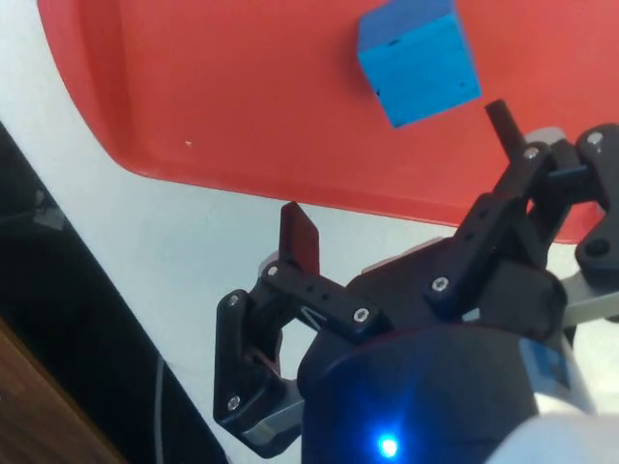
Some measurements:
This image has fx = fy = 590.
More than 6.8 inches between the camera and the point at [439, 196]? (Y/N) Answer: Y.
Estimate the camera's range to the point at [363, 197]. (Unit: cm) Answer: 42.5 centimetres.
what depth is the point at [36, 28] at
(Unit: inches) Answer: 14.2 inches.
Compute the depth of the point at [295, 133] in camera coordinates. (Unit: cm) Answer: 39.5 centimetres.
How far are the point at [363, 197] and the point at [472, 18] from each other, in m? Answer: 0.142 metres.
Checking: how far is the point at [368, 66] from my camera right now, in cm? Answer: 30.3 centimetres.
